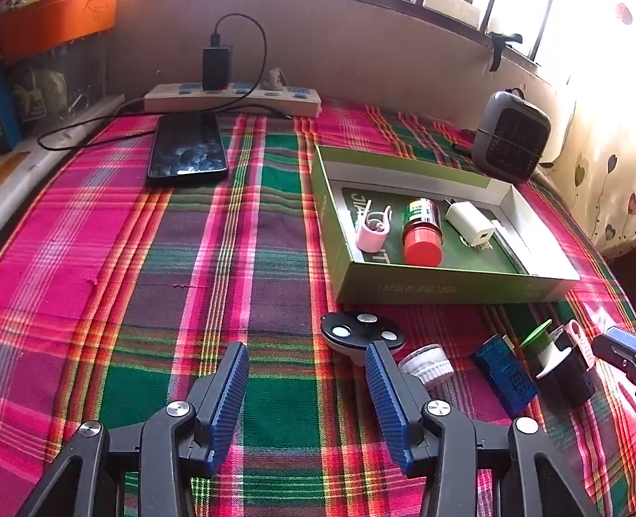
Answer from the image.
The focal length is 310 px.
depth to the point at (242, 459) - 4.6in
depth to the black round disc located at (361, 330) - 6.2in
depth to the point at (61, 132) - 11.9in
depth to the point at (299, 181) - 11.0in
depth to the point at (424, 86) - 19.4in
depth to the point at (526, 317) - 8.5in
